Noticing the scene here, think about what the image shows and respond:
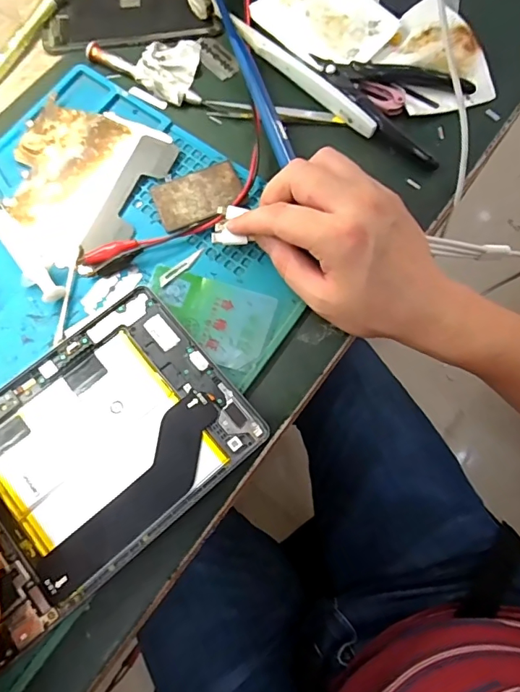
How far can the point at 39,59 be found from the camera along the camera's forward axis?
37.5cm

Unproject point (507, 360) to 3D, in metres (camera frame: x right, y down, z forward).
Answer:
(0.155, 0.009, 0.290)

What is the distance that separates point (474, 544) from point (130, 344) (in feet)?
1.324

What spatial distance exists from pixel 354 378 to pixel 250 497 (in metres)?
0.547

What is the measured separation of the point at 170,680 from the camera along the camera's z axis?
489mm

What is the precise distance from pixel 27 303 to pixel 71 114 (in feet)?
0.468

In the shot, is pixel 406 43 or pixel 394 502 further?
pixel 394 502

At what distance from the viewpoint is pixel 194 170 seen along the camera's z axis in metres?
0.340

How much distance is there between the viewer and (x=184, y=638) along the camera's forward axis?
0.491 meters

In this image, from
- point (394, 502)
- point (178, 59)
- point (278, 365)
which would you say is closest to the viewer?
point (278, 365)

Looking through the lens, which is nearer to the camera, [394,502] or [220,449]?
[220,449]

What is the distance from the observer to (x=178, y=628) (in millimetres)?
497

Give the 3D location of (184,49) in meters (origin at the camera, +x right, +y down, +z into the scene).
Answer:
(-0.057, -0.227, 0.365)

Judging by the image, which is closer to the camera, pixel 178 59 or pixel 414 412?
pixel 178 59

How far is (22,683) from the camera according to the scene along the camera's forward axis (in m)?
0.257

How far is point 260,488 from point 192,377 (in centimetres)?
79.2

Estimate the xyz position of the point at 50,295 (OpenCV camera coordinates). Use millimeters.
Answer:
(-132, -32, 309)

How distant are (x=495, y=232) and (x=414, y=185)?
41.26 inches

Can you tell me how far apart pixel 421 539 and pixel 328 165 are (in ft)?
1.260

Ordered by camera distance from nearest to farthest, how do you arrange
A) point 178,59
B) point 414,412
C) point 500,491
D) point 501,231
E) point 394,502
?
point 178,59, point 394,502, point 414,412, point 500,491, point 501,231

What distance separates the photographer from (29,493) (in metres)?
0.280

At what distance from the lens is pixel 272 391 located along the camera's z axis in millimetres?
301

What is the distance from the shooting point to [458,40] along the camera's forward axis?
348mm
